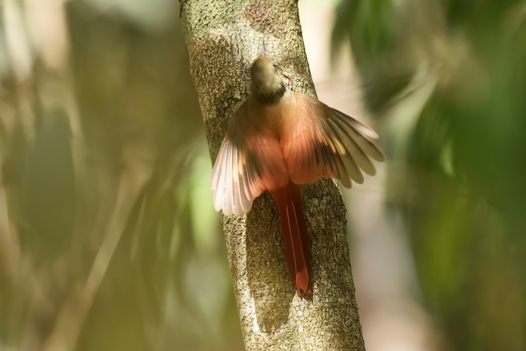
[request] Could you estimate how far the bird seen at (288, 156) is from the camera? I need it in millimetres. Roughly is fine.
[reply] 364
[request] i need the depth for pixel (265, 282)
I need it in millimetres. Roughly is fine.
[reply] 365
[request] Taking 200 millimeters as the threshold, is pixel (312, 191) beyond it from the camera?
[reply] Yes.
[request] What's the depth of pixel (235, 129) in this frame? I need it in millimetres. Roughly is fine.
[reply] 369
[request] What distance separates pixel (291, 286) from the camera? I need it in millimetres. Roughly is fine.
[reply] 360
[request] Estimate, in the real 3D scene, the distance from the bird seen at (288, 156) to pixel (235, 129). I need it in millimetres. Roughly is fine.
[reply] 34
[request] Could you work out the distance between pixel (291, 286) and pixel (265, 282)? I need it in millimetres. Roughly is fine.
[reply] 15
